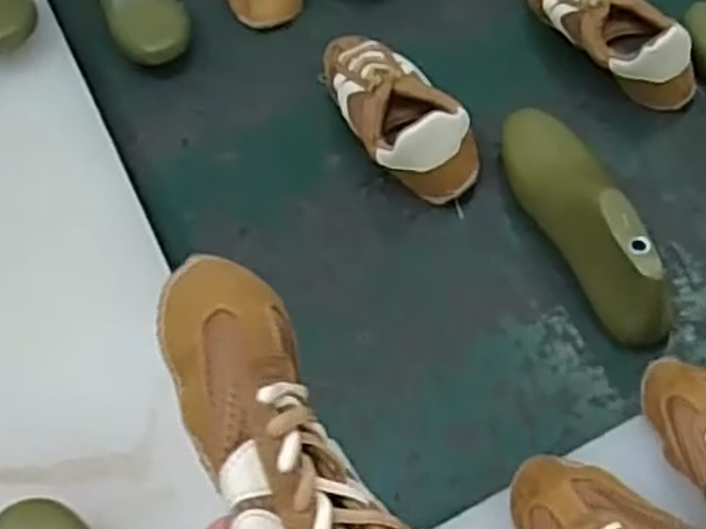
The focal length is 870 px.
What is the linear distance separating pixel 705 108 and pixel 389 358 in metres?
0.381

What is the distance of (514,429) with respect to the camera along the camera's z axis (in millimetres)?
602

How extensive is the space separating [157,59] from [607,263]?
0.526 metres

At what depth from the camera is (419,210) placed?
75.5 cm

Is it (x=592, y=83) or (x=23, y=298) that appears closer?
(x=23, y=298)

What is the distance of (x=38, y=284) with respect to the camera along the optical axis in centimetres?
71.5

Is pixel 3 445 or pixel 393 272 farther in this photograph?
pixel 393 272

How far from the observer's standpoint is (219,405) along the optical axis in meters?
0.311

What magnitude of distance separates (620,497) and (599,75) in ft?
1.463

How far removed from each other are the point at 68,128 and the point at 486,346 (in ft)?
1.496

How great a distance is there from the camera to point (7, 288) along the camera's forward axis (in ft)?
2.331

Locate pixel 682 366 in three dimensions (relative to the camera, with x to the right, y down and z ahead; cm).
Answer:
(21.7, 6.7, 55.8)

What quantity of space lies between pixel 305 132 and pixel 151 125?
6.13 inches

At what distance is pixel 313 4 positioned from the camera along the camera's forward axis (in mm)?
958

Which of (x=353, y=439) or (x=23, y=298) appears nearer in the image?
(x=353, y=439)

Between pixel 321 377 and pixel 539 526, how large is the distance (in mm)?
224

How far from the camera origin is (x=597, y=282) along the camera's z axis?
0.654m

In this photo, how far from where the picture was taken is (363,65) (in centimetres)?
79.6

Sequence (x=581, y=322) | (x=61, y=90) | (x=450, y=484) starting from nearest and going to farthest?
(x=450, y=484) → (x=581, y=322) → (x=61, y=90)

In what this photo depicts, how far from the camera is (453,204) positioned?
2.475 feet

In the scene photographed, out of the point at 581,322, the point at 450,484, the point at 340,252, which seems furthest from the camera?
the point at 340,252

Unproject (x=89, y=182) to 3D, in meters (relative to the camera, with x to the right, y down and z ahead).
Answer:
(-0.237, -0.074, 0.796)

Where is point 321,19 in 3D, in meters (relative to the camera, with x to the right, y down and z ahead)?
(-0.034, -0.267, 0.940)
